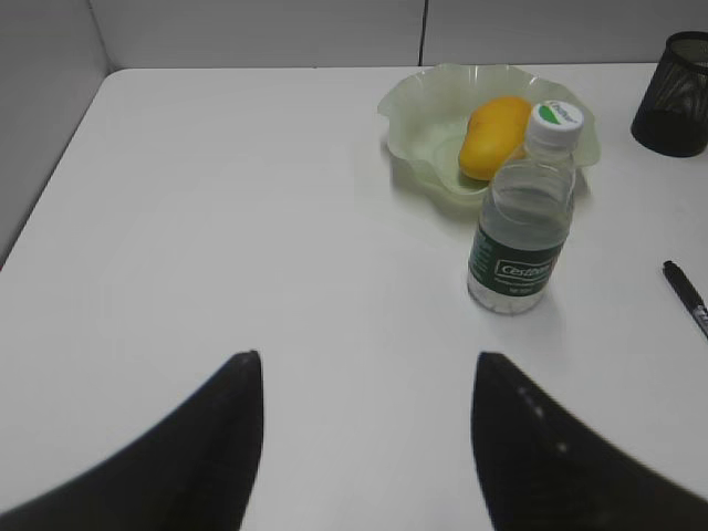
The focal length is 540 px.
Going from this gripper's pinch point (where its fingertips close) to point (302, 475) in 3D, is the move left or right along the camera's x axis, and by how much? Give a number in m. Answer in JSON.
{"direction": "left", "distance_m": 0.035}

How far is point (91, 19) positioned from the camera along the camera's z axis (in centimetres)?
63.7

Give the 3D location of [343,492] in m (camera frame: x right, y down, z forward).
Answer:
(-0.007, 0.152, 0.338)

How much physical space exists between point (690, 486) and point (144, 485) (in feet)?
1.26

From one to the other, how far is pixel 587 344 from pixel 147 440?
1.299ft

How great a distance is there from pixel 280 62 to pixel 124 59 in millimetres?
192

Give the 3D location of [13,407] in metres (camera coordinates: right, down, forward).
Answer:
(-0.231, 0.110, 0.373)

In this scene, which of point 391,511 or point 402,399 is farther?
point 402,399

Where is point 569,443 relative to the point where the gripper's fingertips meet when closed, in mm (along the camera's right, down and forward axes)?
(29, -6, -39)

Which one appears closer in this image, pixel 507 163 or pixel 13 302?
pixel 507 163

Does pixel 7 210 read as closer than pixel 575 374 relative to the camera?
No

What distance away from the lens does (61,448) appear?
0.35 metres

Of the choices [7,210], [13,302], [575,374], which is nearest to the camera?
[575,374]

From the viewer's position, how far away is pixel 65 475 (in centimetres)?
34.3

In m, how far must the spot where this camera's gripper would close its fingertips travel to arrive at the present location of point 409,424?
0.27

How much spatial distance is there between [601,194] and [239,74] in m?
0.45

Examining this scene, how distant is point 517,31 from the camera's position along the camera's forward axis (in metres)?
0.69

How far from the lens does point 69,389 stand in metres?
0.38

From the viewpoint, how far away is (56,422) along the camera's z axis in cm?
36.7

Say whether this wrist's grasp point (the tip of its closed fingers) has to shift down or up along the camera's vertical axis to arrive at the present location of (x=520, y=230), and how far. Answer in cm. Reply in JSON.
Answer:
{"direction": "up", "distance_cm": 4.6}

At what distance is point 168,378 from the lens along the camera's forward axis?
39.0 cm

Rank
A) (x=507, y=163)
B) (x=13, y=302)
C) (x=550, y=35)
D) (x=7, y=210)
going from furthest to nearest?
(x=550, y=35)
(x=7, y=210)
(x=13, y=302)
(x=507, y=163)

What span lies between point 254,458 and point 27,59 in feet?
1.74

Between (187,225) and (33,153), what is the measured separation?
16.6cm

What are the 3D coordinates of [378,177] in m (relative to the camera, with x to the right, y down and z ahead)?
(0.025, -0.069, 0.550)

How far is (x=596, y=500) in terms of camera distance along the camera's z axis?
0.219ft

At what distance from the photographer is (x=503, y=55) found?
2.328 feet
